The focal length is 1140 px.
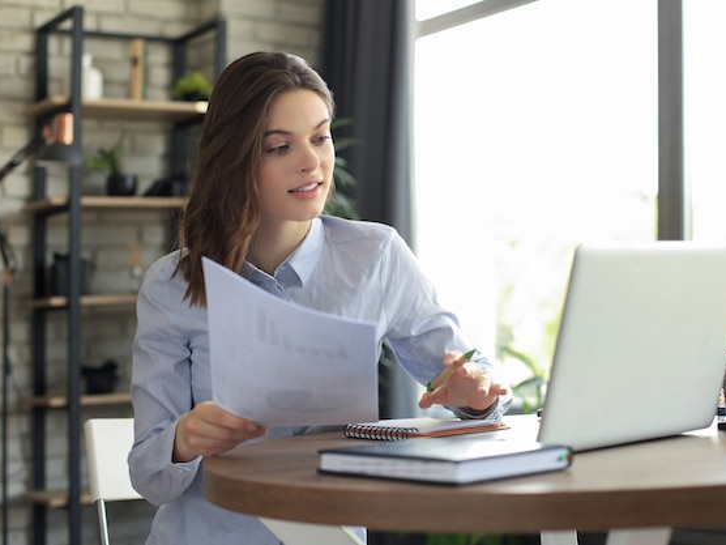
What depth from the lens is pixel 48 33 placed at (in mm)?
4413

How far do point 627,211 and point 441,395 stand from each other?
2135 mm

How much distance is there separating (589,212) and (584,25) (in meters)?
0.61

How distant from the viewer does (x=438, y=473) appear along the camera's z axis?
1039 mm

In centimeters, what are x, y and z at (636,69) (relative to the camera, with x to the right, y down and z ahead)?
(83, -62, 348)

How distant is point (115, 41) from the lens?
14.9ft

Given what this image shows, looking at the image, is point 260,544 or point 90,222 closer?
point 260,544

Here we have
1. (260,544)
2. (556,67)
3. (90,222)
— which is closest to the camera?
(260,544)

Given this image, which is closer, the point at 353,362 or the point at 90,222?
the point at 353,362

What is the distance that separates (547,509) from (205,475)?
1.42 ft

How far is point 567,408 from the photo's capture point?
1.23 m

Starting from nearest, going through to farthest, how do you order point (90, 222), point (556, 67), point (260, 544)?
point (260, 544)
point (556, 67)
point (90, 222)

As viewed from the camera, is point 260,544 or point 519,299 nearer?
point 260,544

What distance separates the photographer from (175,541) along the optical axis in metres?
1.72

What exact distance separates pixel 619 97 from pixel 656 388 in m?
2.34

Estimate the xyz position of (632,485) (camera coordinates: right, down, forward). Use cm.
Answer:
(24, 19, 102)

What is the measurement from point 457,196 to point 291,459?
301 centimetres

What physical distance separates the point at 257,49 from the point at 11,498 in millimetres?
1991

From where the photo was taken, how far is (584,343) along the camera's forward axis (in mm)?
1224

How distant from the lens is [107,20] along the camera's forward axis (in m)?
4.52

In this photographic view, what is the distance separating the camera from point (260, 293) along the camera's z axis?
1.20 m

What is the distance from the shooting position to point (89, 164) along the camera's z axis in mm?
4344

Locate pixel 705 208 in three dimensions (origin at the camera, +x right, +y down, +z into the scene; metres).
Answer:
(0.97, -0.18, 3.23)
